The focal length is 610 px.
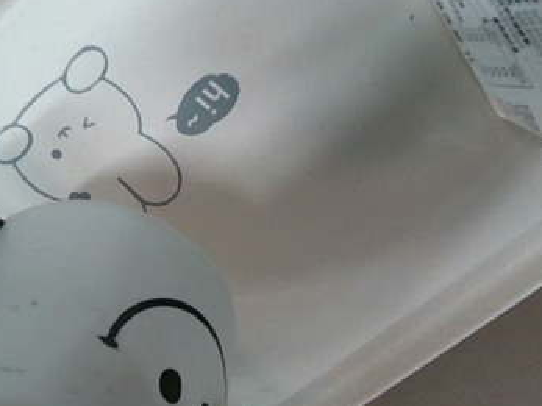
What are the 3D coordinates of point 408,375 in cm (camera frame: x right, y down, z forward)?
(5.9, 7.4, 26.0)

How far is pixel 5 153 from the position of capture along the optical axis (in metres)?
0.224

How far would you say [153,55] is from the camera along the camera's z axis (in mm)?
214

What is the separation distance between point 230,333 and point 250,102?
0.285 feet

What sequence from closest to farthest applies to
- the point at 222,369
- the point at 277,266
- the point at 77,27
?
the point at 222,369 < the point at 77,27 < the point at 277,266

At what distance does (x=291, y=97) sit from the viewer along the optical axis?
223 millimetres

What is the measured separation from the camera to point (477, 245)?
0.249 m

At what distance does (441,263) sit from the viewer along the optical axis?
251mm

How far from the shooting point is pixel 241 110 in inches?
8.80

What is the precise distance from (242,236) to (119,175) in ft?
0.176

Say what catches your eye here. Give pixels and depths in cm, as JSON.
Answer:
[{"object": "cup", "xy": [55, 328], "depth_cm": 13.0}, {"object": "tray", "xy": [335, 155], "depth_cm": 23.2}]

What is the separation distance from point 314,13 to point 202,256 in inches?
3.74

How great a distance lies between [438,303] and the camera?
25.8 centimetres

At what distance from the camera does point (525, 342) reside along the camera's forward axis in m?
0.268

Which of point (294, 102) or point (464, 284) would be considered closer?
point (294, 102)

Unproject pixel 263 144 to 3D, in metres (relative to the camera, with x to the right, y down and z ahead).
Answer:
(-0.003, -0.022, 0.229)

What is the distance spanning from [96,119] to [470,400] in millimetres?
206

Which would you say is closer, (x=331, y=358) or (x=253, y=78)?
(x=253, y=78)
